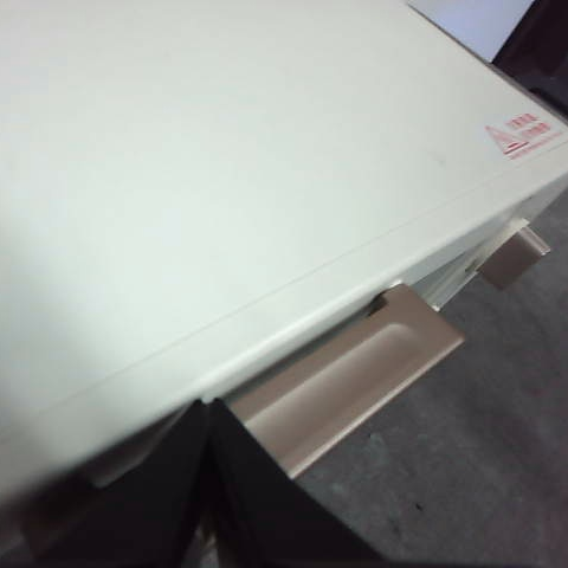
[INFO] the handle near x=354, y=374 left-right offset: Right: 4.0 centimetres
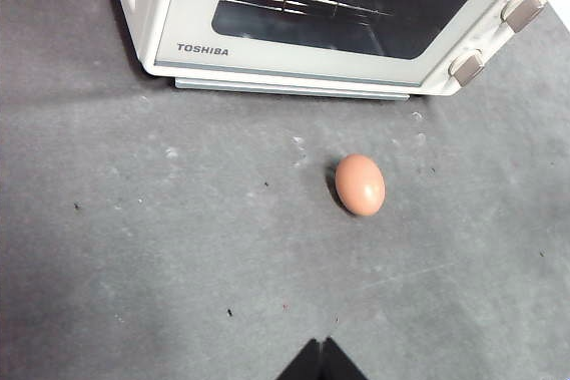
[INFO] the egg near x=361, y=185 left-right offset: Right: 3.3 centimetres
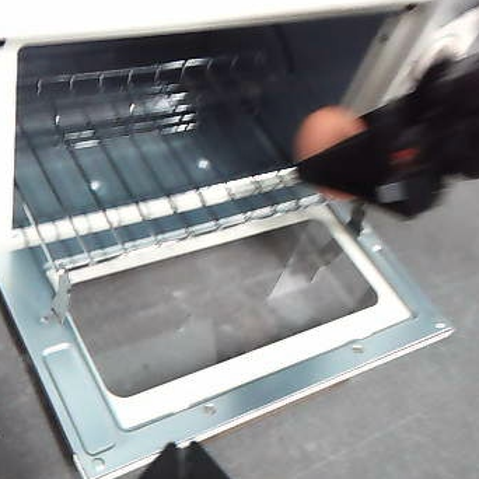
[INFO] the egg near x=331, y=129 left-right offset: Right: 9.0 centimetres
